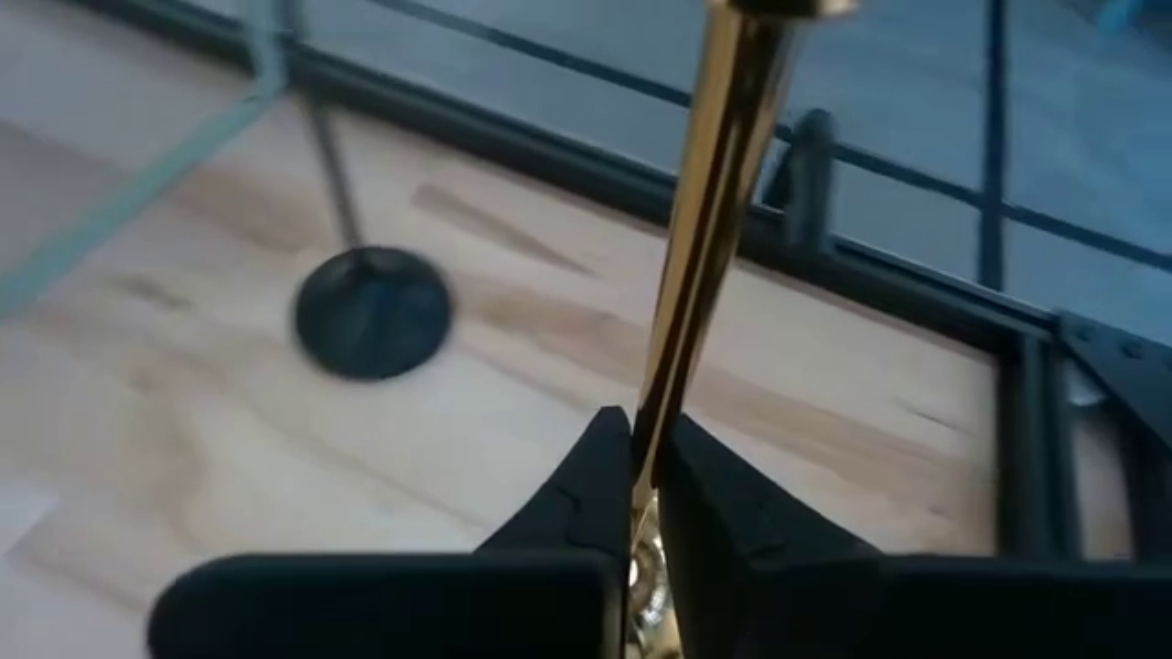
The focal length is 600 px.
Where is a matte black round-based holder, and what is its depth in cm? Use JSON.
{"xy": [372, 313], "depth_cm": 24.9}
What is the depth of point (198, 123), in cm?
32.1
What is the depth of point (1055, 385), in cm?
26.1
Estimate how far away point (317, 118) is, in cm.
33.4
